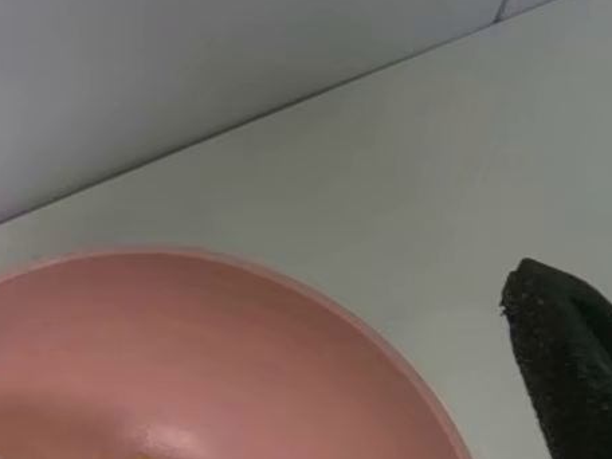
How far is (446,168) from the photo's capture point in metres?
0.326

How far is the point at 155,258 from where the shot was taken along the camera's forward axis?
0.209 metres

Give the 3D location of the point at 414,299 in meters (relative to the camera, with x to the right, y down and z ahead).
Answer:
(0.034, 0.024, 0.297)

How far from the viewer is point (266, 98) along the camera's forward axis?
0.321 m

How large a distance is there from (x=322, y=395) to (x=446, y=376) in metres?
0.076

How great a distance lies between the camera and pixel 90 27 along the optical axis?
24.5 cm

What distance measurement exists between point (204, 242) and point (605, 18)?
0.615 ft

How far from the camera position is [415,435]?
198 mm

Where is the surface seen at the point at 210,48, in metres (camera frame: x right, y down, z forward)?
(-0.031, -0.057, 0.282)

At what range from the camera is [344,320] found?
0.667ft

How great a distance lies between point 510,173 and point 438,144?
0.089 ft

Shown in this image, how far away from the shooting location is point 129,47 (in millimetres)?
261

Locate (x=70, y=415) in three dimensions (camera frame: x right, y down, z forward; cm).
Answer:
(-6.6, 5.2, 23.5)

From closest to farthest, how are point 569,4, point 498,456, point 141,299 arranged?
point 141,299
point 498,456
point 569,4

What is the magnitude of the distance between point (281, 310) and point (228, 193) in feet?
0.341

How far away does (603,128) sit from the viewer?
34.4 cm

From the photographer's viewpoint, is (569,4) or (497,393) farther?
(569,4)

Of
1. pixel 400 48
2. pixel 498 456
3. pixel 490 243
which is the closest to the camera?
pixel 498 456

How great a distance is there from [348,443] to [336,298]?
0.267ft

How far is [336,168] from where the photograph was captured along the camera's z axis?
320mm

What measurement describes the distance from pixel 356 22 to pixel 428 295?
3.83 inches

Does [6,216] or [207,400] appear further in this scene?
[6,216]

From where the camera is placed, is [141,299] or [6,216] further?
[6,216]
